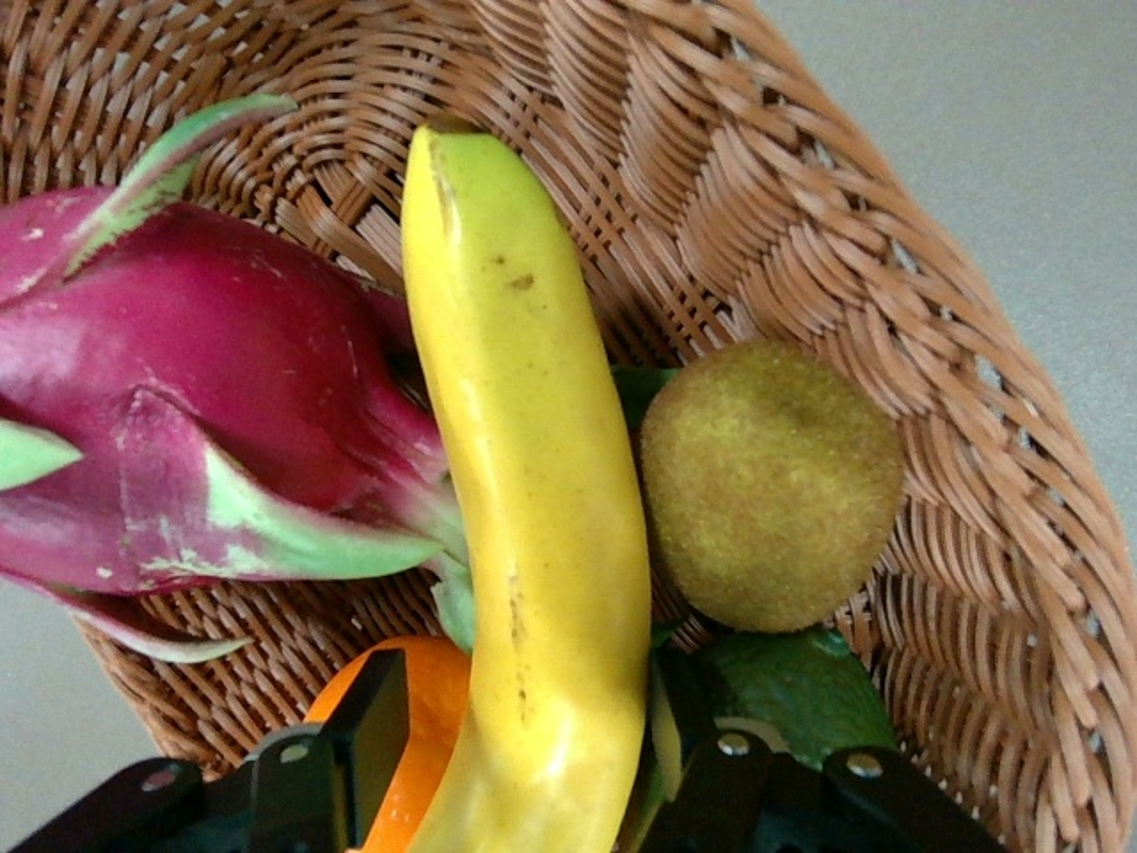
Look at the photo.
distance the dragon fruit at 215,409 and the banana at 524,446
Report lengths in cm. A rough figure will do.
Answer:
About 6 cm
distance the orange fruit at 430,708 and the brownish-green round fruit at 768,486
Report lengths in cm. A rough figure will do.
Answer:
About 10 cm
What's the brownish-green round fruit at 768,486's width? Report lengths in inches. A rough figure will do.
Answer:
About 2 in
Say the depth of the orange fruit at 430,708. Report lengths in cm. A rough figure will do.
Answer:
About 17 cm
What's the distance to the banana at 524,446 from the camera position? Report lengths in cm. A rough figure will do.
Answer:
About 13 cm
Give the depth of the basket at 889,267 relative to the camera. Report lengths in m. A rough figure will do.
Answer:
About 0.12 m
